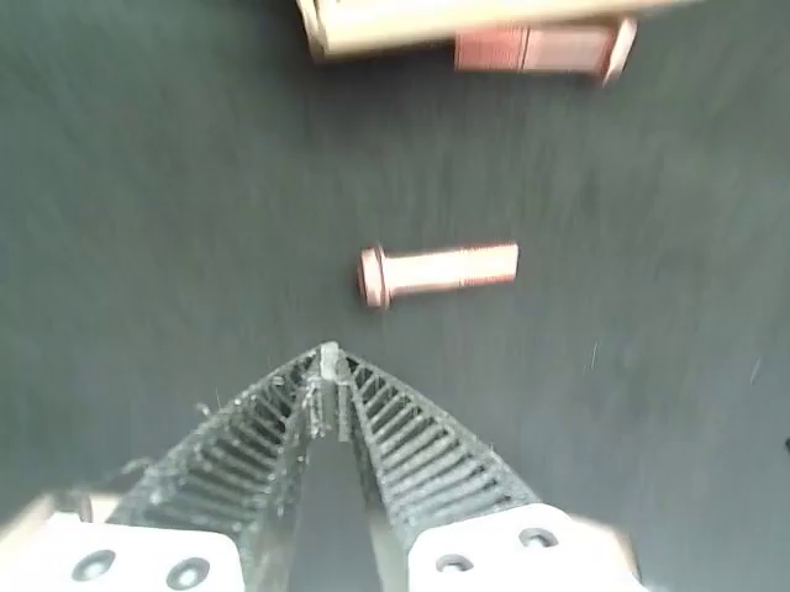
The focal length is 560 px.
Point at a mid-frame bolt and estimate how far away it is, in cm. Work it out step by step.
Pixel: (438, 271)
Opposite edges: (358, 278), (516, 272)
Apparent size = sqrt((516 - 358)**2 + (278 - 272)**2) = 158 px
Real size ~ 6.9 cm
Depth = focal length * real size / apparent size = 560 * 6.9 / 158 = 24.5 cm
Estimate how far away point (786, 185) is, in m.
0.257
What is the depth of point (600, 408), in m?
0.270
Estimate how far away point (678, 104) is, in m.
0.239
